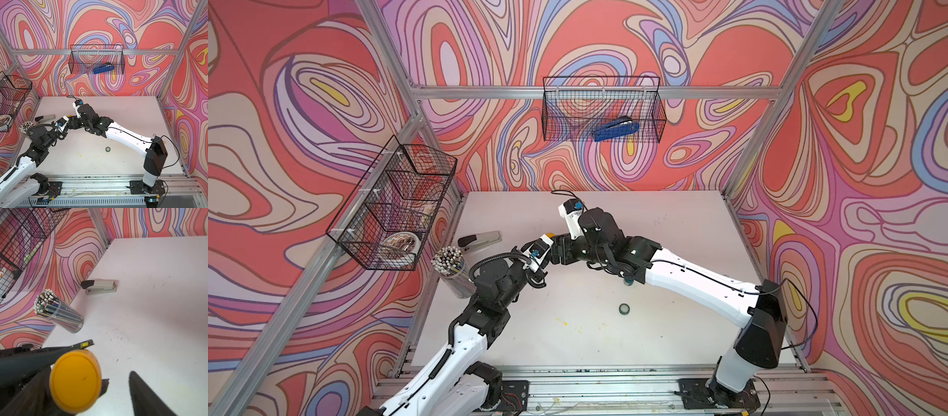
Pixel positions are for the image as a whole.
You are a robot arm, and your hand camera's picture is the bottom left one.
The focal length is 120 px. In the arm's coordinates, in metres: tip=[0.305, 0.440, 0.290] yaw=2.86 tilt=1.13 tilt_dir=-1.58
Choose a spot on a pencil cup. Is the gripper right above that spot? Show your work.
Pencil cup: at (58, 314)
Going straight down, the gripper lands at: (88, 378)
Error right in the picture ≈ -0.194 m
Error up in the picture ≈ 0.200 m
Picture right, in the arm's axes = (cos(yaw), sin(yaw)) = (cos(2.86), sin(2.86)) = (-0.961, 0.278)
Picture up, in the arm's axes = (-sin(yaw), cos(yaw)) = (-0.278, -0.961)
Move = error right × picture right + error up × picture up = -0.194 × (-0.961, 0.278) + 0.200 × (-0.278, -0.961) = (0.131, -0.246) m
Goal = tip + move = (0.305, 0.440) + (0.131, -0.246) = (0.436, 0.194) m
Length of the move = √(0.131² + (-0.246)²) = 0.279 m
Lined up (within 0.02 m)? 0.279 ≥ 0.02, so no
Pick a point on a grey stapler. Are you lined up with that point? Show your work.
Grey stapler: at (98, 286)
Going straight down, the gripper lands at: (88, 378)
Error right in the picture ≈ -0.077 m (measured in the arm's xy plane; from this camera angle, the point appears right of the landing spot)
Error up in the picture ≈ 0.333 m
Picture right, in the arm's axes = (cos(yaw), sin(yaw)) = (cos(2.86), sin(2.86)) = (-0.961, 0.278)
Picture up, in the arm's axes = (-sin(yaw), cos(yaw)) = (-0.278, -0.961)
Move = error right × picture right + error up × picture up = -0.077 × (-0.961, 0.278) + 0.333 × (-0.278, -0.961) = (-0.019, -0.341) m
Goal = tip + move = (0.305, 0.440) + (-0.019, -0.341) = (0.286, 0.099) m
Length of the move = √((-0.019)² + (-0.341)²) = 0.342 m
Lined up (within 0.02 m)? 0.342 ≥ 0.02, so no
